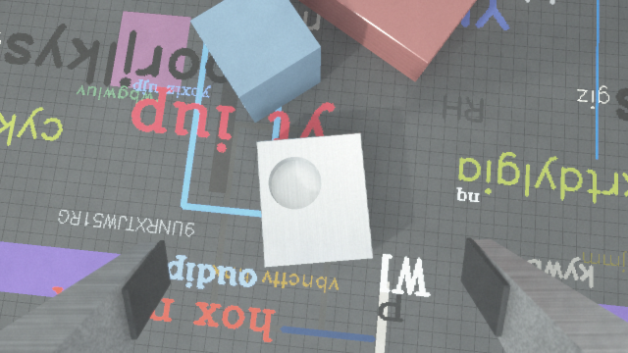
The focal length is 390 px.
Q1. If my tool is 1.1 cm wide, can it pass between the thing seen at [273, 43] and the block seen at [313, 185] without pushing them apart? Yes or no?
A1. yes

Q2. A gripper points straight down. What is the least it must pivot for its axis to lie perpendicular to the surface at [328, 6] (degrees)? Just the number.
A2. 90

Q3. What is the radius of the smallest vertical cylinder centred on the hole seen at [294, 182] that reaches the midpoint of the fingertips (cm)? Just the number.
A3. 3.8

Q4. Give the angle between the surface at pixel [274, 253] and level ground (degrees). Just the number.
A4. 0

